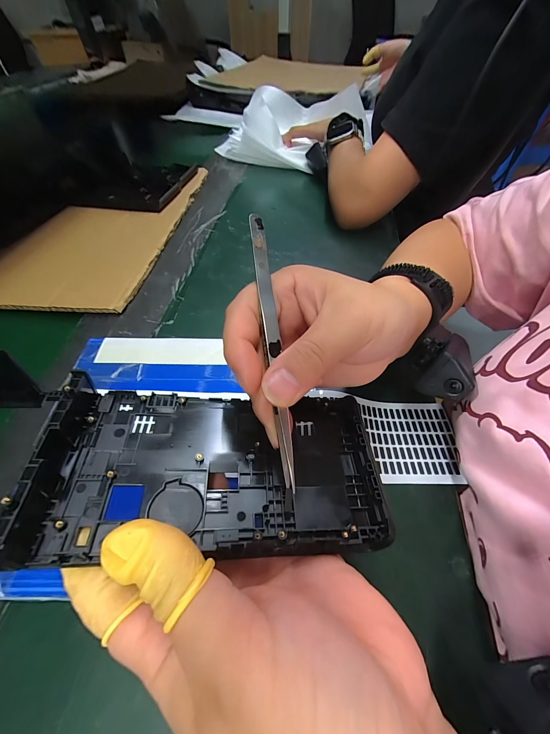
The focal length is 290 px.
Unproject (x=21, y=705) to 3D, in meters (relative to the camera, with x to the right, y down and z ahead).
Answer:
(-0.122, 0.162, 0.139)

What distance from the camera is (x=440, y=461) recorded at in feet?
0.71

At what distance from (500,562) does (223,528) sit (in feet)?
0.46

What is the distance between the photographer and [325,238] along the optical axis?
1.338 ft

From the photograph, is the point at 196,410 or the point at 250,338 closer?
the point at 250,338

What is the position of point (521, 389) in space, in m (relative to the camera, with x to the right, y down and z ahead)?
(0.139, 0.013, 0.164)

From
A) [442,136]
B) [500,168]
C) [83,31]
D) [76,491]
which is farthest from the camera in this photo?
[83,31]

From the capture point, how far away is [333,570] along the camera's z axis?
0.375ft

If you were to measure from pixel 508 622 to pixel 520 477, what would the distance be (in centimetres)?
6.5

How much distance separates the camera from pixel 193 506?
0.12 metres

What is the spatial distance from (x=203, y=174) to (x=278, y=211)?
0.566 feet

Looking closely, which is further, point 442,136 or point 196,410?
point 442,136

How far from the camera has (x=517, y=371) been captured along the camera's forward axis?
0.17m

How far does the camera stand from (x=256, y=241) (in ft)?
0.47

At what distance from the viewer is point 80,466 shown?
12.6 cm

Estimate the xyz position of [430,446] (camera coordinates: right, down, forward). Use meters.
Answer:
(0.119, 0.061, 0.222)

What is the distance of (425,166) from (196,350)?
35.3cm

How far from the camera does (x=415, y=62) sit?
39.7cm

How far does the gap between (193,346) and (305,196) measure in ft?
1.23

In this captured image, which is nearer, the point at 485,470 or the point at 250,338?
the point at 250,338

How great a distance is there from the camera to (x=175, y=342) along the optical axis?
27.1cm

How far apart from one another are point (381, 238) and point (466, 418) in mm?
317

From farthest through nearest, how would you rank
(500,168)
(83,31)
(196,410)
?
(83,31)
(500,168)
(196,410)
